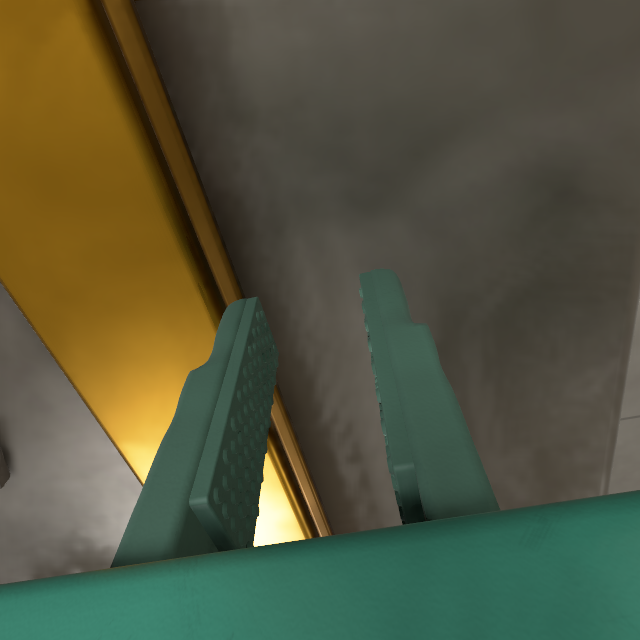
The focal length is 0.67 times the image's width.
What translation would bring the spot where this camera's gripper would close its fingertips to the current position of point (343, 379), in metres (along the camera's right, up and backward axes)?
(0.012, -0.036, -0.059)

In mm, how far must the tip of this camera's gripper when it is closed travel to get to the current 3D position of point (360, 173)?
47

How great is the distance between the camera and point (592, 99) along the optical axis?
0.471ft

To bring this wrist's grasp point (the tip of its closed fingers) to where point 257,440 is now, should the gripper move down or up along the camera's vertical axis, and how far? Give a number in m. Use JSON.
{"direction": "down", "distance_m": 0.036}

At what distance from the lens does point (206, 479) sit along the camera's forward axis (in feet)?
0.247

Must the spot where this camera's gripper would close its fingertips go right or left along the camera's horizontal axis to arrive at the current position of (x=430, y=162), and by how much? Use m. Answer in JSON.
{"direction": "right", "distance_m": 0.040}

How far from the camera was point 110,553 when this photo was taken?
0.279m

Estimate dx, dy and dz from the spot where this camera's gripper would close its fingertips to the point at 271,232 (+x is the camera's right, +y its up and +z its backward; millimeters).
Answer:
(-17, 25, -21)

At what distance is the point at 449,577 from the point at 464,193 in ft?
0.471

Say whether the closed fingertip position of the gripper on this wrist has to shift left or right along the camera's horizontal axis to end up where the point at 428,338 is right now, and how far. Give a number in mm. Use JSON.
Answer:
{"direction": "right", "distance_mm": 24}

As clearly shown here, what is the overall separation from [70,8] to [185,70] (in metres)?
0.037

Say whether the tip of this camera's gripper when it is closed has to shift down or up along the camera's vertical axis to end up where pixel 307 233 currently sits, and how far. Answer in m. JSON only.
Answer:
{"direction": "up", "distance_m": 0.024}

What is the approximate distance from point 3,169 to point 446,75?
5.39 inches

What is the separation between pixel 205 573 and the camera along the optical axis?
4.7cm

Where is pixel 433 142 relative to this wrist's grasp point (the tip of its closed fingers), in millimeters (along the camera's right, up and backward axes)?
(40, 52, -4)

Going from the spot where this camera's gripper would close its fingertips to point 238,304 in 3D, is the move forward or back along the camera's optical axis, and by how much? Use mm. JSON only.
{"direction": "back", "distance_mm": 19}

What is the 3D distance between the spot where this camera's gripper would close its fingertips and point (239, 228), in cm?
4.4

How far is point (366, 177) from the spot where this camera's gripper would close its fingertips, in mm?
47

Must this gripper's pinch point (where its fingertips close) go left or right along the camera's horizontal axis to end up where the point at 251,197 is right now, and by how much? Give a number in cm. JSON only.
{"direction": "left", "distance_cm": 2.4}

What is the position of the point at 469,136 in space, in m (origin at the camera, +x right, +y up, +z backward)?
(0.051, 0.062, -0.149)
